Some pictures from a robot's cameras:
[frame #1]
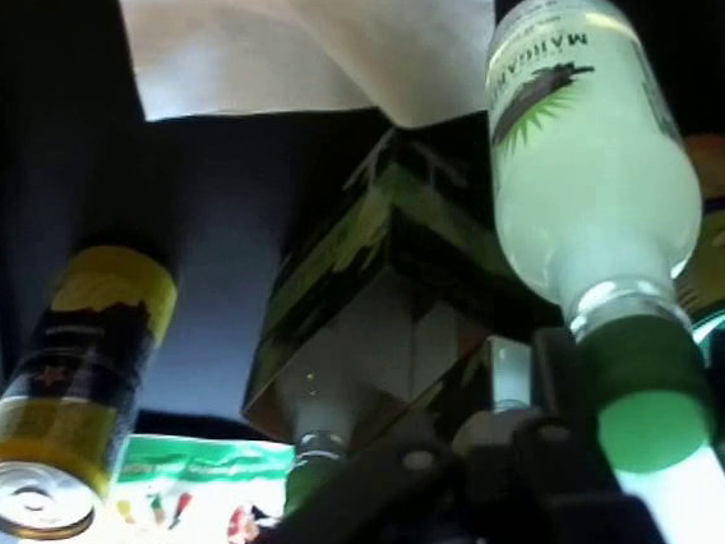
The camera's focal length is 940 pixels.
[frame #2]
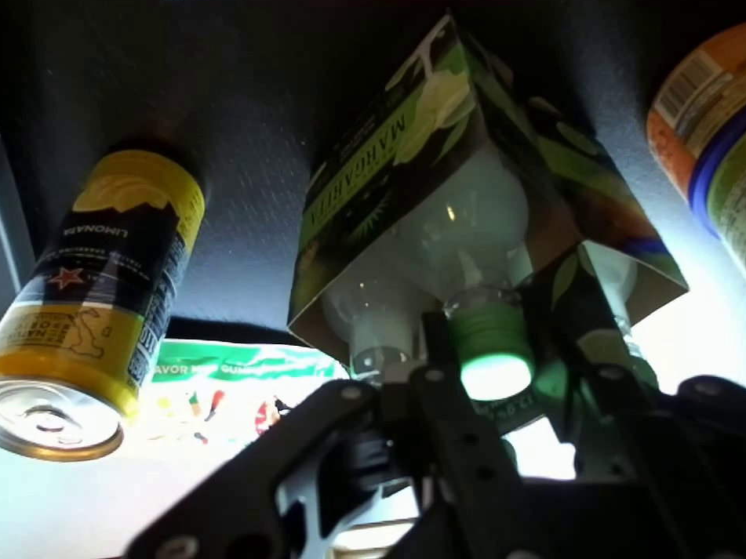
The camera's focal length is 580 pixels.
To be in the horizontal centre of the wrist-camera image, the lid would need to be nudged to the right.
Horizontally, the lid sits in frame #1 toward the right.
